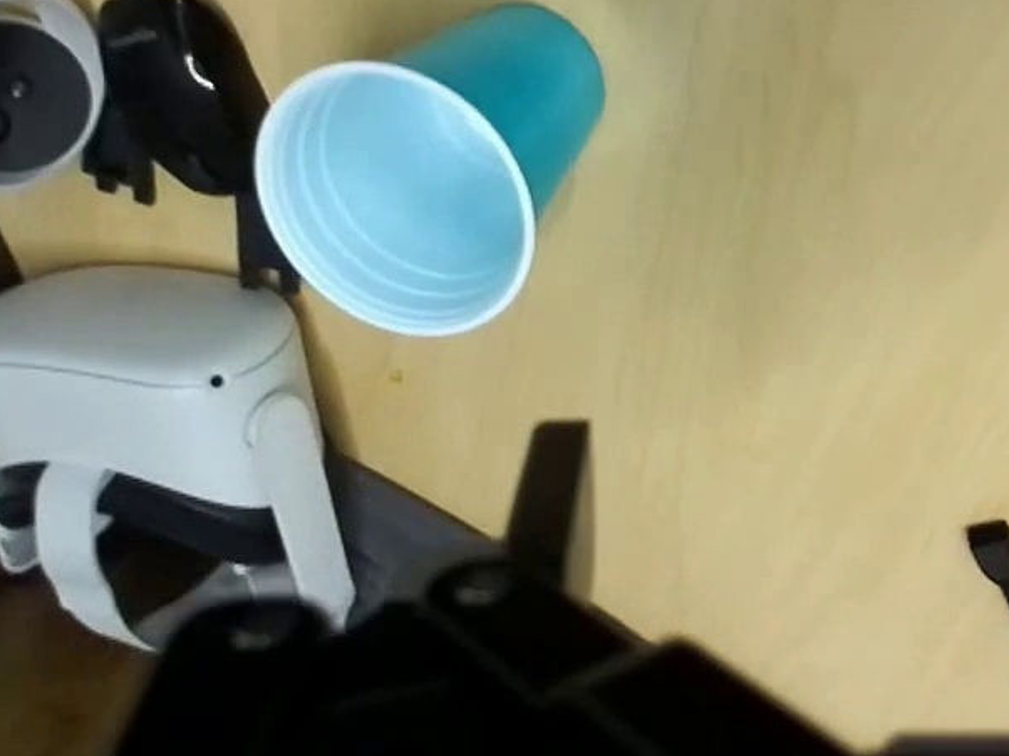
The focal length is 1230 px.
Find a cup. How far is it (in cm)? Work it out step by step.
Pixel: (421, 143)
Edges: (275, 239), (591, 132)
Apparent span = √((591 − 275)² + (239 − 132)²) = 334 px
Actual span ≈ 11.5 cm
Distance from the camera = focal length × actual span / apparent span = 1230 × 11.5 / 334 = 42.4 cm
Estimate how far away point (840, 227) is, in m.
0.481
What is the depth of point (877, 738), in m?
0.618
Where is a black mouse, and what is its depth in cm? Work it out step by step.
Pixel: (183, 88)
Edges: (105, 99), (259, 83)
Apparent span = √((259 − 105)² + (99 − 83)²) = 155 px
Actual span ≈ 6.3 cm
Distance from the camera = focal length × actual span / apparent span = 1230 × 6.3 / 155 = 50.0 cm
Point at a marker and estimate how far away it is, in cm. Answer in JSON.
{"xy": [994, 548], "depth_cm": 53.1}
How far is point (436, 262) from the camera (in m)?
0.438
